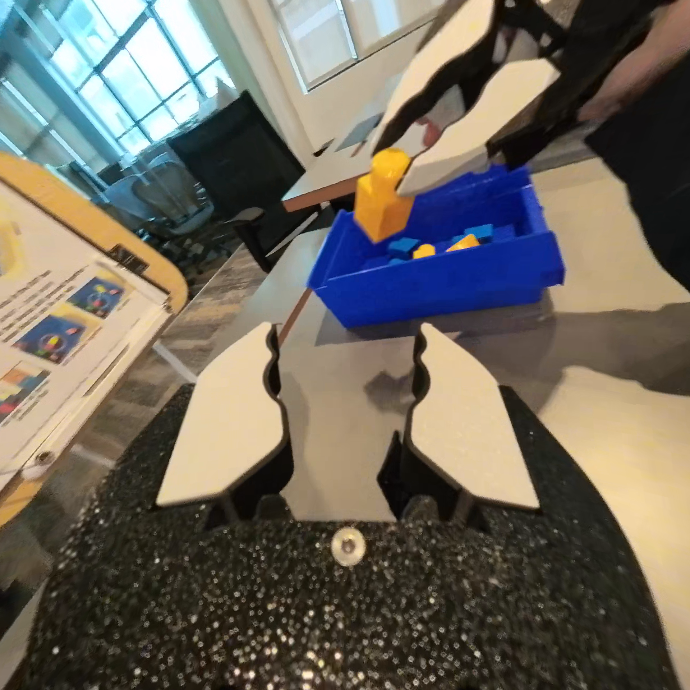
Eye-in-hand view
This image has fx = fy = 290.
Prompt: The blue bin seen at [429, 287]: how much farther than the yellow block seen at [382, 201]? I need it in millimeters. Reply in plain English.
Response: Around 158 mm deeper.

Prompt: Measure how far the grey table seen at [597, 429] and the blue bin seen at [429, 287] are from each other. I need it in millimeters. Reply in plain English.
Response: It comes to 212 mm.

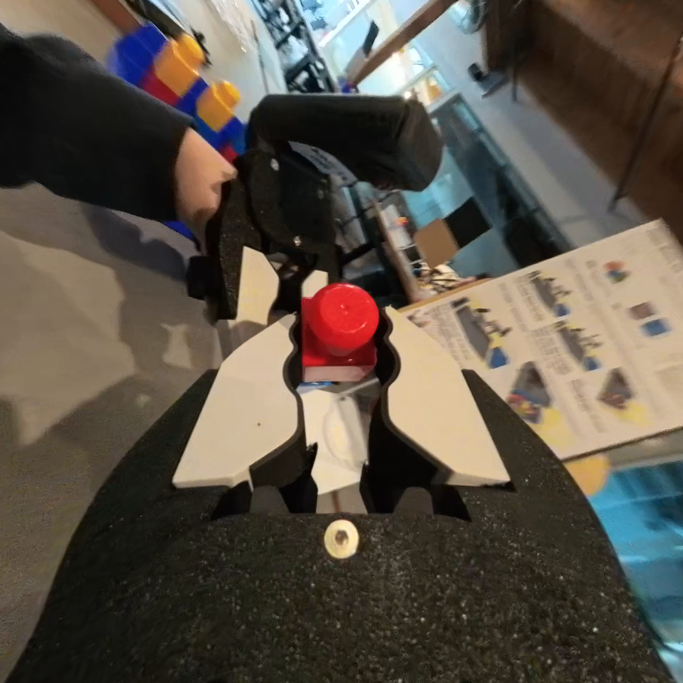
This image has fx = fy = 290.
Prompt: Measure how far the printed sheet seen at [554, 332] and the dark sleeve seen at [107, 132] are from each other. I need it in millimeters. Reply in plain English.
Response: It comes to 545 mm.

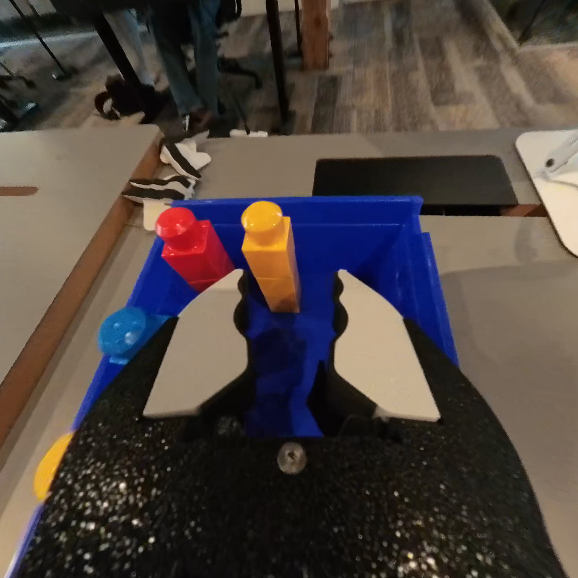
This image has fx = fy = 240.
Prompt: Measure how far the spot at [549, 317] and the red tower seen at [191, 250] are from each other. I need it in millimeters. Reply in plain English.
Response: It comes to 330 mm.

